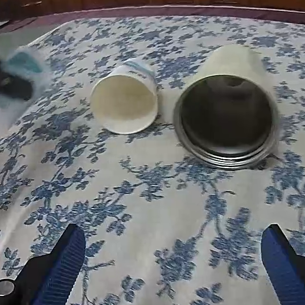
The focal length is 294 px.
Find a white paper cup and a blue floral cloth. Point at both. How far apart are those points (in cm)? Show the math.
White paper cup: at (124, 102), depth ~ 30.3 cm
Blue floral cloth: at (175, 195), depth ~ 24.8 cm
Gap in the image plane ~ 10.4 cm
Depth gap = 30.3 - 24.8 = 5.5 cm
Distance = sqrt(gap in the image plane**2 + depth gap**2) = sqrt(10.4**2 + 5.5**2) = 11.8 cm
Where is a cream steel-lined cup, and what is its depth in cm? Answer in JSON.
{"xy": [227, 115], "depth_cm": 26.4}
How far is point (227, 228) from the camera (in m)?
0.216
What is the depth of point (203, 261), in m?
0.199
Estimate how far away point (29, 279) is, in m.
0.074
